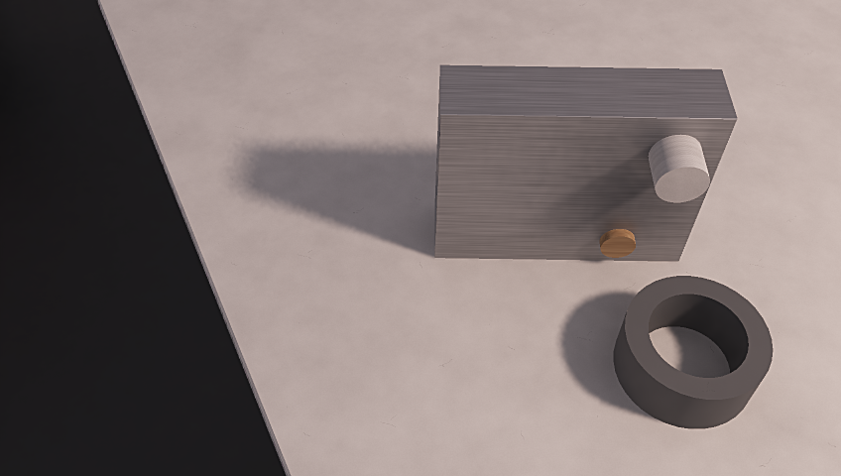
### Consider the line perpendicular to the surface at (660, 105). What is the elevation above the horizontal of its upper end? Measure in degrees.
90°

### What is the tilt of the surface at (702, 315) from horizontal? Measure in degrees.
90°

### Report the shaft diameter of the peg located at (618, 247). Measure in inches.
1 in

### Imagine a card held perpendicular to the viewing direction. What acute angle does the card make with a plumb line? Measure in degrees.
51°

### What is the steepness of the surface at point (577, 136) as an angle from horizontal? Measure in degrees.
90°

